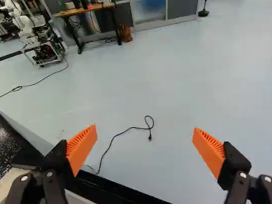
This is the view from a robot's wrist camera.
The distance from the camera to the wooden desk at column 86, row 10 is 2.26 m.
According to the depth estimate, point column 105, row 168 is 1.04 m from the camera.
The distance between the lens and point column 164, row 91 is 1.54 m.
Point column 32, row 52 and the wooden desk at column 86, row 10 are 1.48 m apart.
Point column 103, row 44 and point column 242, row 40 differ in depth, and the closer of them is point column 242, row 40.
